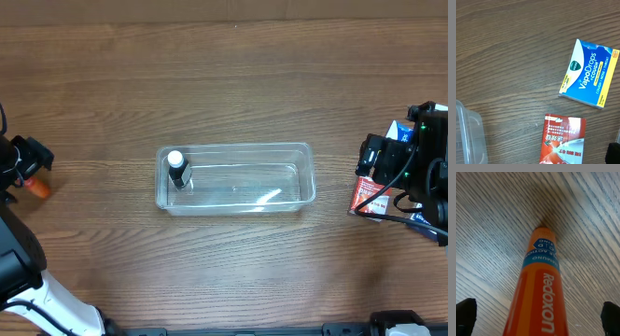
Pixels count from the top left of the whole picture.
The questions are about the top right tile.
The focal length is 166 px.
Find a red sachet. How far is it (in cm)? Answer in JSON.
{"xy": [564, 141], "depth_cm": 28.0}
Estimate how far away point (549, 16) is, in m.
0.369
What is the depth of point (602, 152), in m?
0.295
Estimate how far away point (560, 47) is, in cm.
35.0
